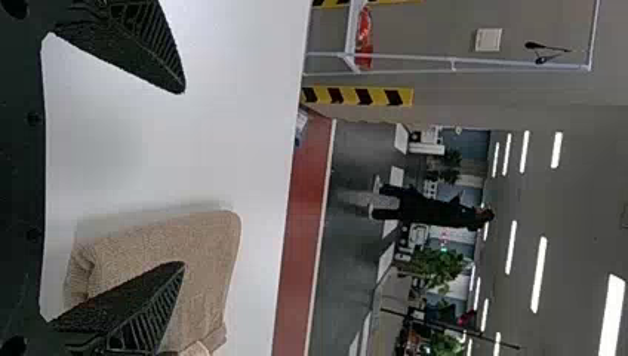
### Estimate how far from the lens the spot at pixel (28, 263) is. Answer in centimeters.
approximately 9.6 cm

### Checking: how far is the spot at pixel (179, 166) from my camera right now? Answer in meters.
approximately 0.313 m

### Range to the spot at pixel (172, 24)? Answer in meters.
approximately 0.283 m

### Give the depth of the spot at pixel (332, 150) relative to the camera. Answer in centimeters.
approximately 321.6 cm

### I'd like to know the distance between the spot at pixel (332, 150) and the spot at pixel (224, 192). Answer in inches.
approximately 112.7 in

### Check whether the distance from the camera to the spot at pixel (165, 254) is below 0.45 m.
yes

